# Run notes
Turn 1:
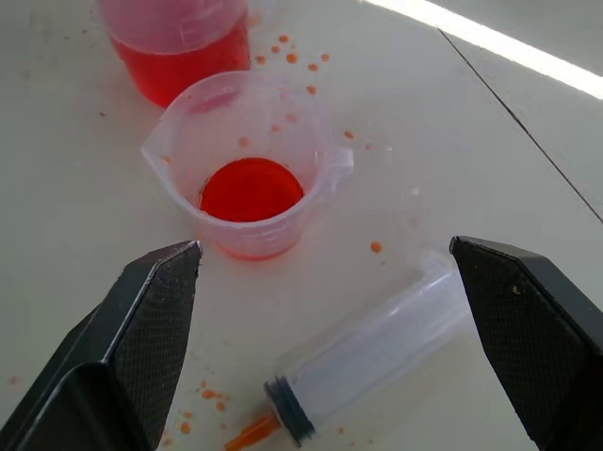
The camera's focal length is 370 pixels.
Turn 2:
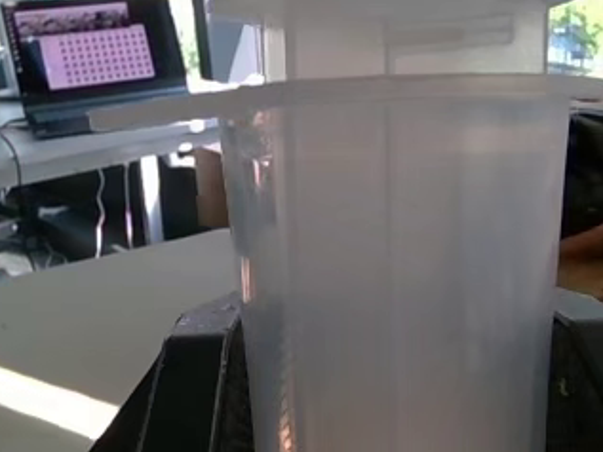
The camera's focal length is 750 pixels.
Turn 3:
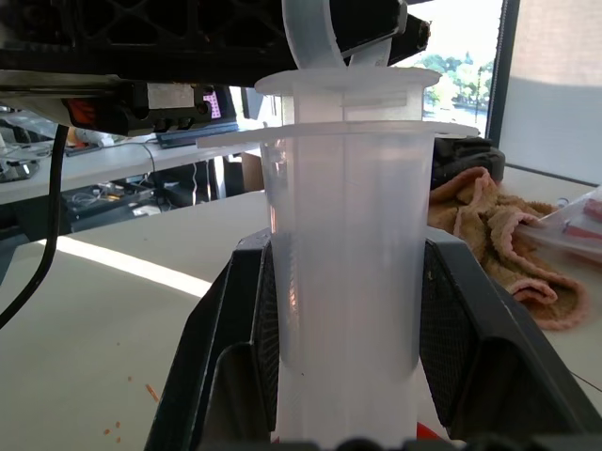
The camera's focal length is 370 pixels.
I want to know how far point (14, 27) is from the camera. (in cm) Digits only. 8.0
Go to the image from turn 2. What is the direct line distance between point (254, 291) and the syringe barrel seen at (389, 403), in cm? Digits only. 1.8
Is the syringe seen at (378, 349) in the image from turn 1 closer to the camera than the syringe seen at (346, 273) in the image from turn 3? Nope
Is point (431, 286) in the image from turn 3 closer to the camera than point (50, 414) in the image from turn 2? Yep
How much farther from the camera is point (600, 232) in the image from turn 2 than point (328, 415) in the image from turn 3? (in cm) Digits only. 42.2
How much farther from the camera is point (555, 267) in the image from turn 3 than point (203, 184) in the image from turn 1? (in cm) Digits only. 14.2
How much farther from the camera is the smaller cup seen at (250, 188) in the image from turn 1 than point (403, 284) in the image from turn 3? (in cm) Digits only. 14.6
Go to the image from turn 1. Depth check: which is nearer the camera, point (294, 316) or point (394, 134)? point (294, 316)
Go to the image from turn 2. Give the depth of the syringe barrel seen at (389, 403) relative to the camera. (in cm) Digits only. 7.4
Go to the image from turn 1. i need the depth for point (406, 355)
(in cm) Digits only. 20.6
